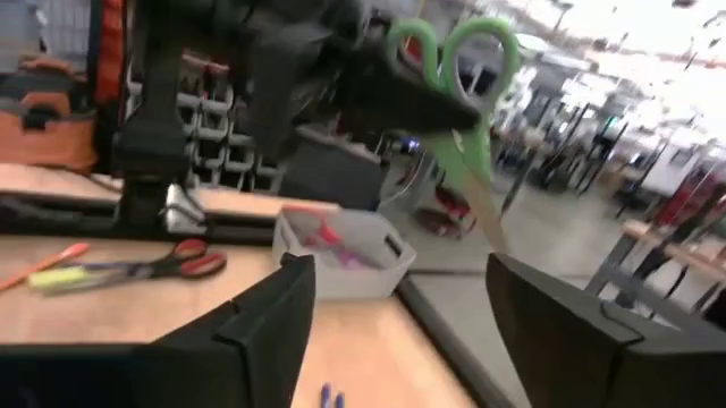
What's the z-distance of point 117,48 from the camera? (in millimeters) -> 1929 millimeters
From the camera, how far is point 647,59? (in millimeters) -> 4245 millimeters
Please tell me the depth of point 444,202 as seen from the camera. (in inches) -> 131.5 inches
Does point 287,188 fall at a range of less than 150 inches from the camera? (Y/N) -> Y
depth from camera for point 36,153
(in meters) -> 1.696 meters
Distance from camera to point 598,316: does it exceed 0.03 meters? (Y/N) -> Y
